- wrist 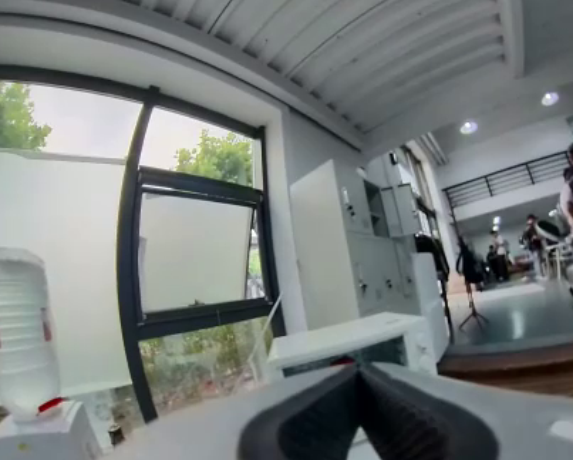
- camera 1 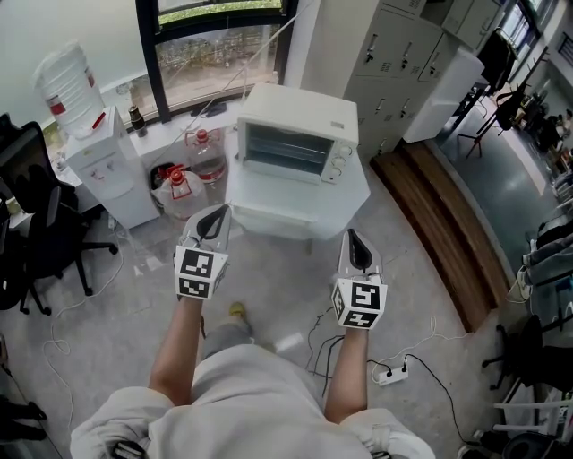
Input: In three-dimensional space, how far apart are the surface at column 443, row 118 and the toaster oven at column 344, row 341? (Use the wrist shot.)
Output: 2.27 m
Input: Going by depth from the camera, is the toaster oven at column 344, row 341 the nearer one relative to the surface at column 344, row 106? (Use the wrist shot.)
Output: yes
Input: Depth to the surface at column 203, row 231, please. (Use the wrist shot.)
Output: 1.50 m
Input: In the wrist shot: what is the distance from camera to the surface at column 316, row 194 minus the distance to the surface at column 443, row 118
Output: -0.37 m
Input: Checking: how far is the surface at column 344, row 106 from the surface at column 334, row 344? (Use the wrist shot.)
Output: 2.24 m
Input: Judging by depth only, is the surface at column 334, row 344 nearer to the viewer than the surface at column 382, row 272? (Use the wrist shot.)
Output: yes
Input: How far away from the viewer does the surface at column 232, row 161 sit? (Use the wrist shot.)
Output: 1.73 m
